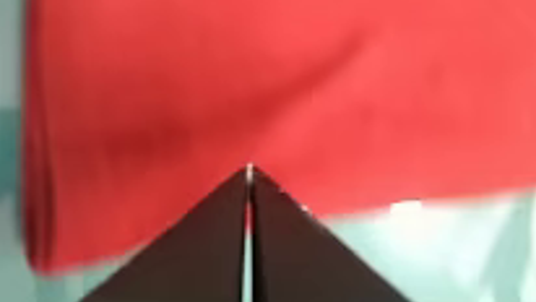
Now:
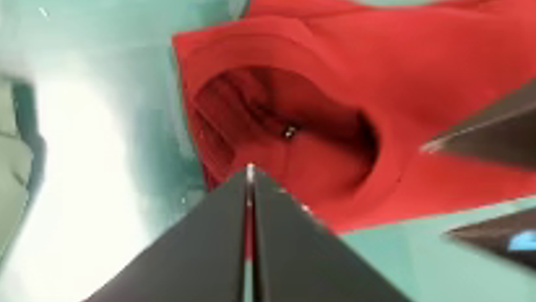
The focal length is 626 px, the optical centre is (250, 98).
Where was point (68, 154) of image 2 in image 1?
out of view
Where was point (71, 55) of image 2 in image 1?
out of view
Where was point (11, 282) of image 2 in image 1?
out of view
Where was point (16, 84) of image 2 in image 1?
out of view
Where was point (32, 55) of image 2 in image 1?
out of view
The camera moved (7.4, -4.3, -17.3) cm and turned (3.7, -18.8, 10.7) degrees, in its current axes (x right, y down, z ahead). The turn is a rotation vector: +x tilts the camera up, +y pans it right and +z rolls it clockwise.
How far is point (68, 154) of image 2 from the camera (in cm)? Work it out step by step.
Same point in image 1: out of view, so can't triangulate
Estimated depth ≈ 45.8 cm
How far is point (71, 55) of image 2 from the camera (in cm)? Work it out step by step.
Same point in image 1: out of view, so can't triangulate
Estimated depth ≈ 46.6 cm
